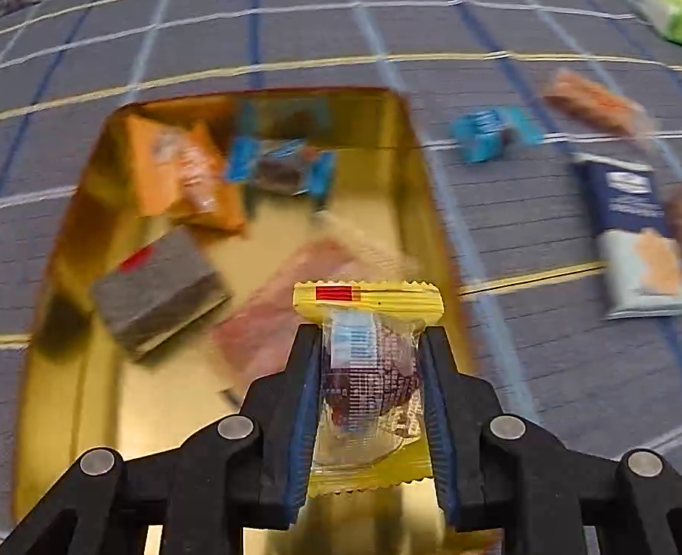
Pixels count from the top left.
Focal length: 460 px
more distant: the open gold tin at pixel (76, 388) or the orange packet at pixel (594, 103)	orange packet
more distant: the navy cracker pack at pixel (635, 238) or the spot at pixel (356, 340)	navy cracker pack at pixel (635, 238)
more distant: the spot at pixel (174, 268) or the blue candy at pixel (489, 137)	blue candy at pixel (489, 137)
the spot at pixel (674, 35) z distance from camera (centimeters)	39.8
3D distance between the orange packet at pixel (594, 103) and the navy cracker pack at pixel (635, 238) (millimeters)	132
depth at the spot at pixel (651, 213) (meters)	0.243
